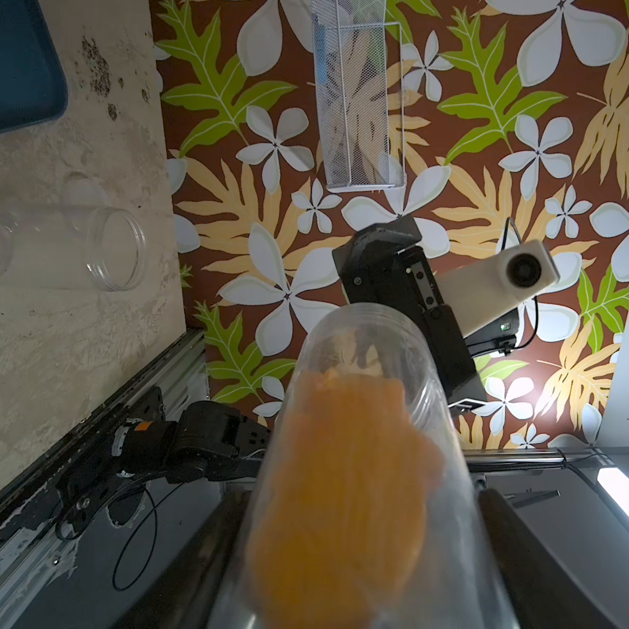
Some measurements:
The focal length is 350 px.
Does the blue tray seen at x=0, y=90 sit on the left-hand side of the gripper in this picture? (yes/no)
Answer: yes
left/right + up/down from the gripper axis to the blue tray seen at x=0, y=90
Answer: left 309 mm, up 110 mm
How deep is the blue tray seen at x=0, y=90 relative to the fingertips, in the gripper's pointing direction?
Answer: 285 mm
